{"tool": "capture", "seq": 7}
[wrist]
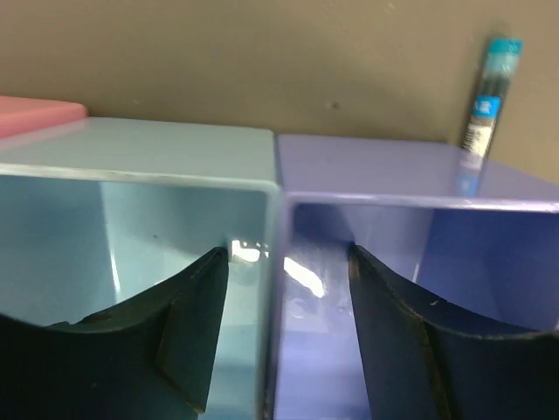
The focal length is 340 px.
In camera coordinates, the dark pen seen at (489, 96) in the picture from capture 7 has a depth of 0.12 m.
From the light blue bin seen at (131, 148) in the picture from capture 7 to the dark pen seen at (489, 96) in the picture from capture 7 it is 0.12 m.
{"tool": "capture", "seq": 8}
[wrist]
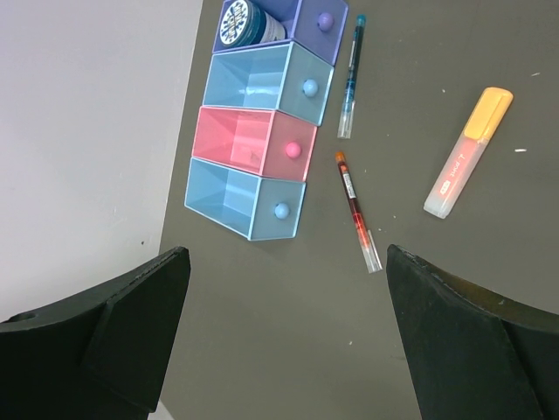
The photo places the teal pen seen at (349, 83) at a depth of 0.39 m.
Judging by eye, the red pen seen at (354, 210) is 0.38 m from the camera.
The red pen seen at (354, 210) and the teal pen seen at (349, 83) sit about 0.15 m from each other.
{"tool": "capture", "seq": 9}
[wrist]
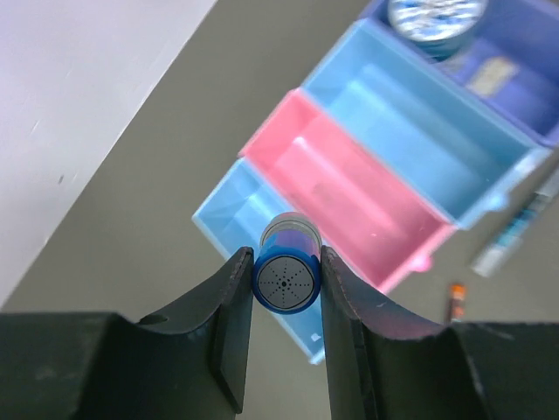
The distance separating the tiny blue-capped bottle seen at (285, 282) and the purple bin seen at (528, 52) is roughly 0.29 m.
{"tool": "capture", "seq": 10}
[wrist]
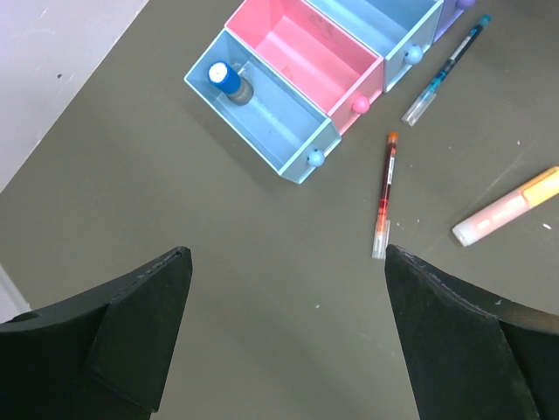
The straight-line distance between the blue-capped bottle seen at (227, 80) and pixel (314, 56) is 0.12 m.
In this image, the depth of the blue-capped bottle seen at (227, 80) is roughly 0.38 m.
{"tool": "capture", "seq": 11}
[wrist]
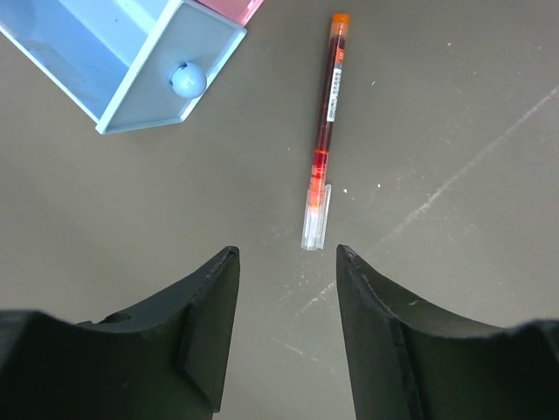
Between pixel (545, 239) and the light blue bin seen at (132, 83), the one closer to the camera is the light blue bin seen at (132, 83).
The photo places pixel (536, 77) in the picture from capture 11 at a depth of 0.18 m.
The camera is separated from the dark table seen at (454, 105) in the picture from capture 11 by 0.19 m.
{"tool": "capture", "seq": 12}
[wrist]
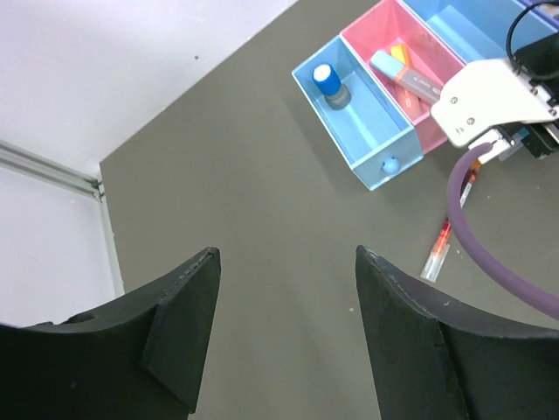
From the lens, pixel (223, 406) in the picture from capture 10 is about 0.41 m away.
